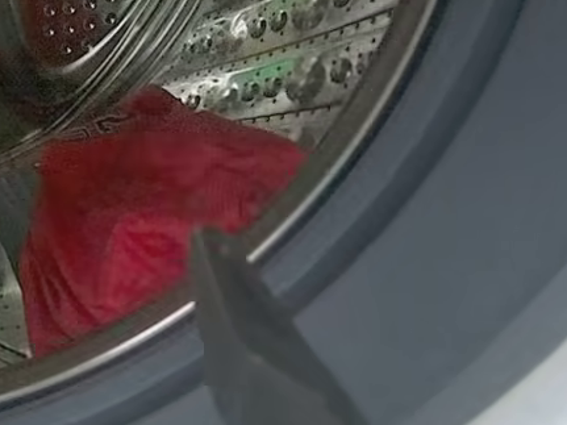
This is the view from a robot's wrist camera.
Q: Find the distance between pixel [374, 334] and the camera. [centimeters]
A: 22.3 centimeters
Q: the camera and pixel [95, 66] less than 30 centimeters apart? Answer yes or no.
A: no
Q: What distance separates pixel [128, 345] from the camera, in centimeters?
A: 27.1 centimeters
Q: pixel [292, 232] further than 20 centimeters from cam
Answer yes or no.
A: yes
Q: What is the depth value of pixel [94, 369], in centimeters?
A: 26.4 centimeters
